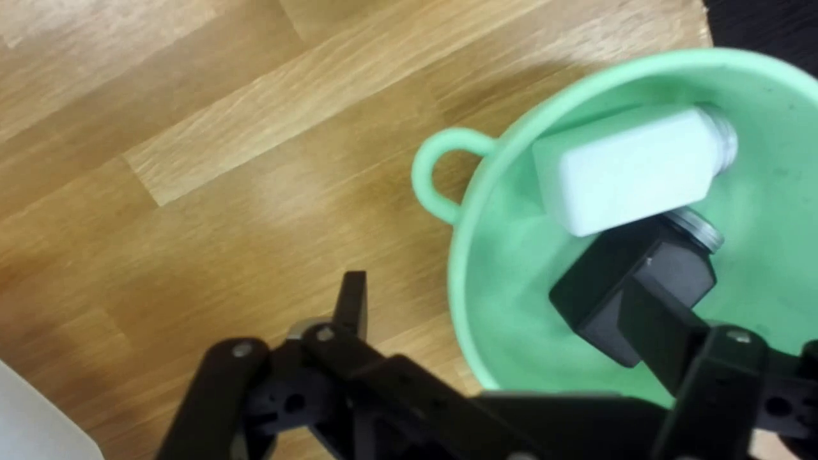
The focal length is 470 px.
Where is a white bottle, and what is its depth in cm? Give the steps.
Pixel: (629, 167)
Opposite edges: (623, 113), (653, 214)
Apparent size = √((653 - 623)² + (214 - 113)²) = 105 px
Physical size ≈ 4.2 cm
Depth = focal length · physical size / apparent size = 470 · 4.2 / 105 = 18.8 cm
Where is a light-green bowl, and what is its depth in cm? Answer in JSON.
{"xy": [512, 253], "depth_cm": 22.2}
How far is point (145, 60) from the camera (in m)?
0.194
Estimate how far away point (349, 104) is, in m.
0.202
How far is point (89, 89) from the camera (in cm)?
19.6
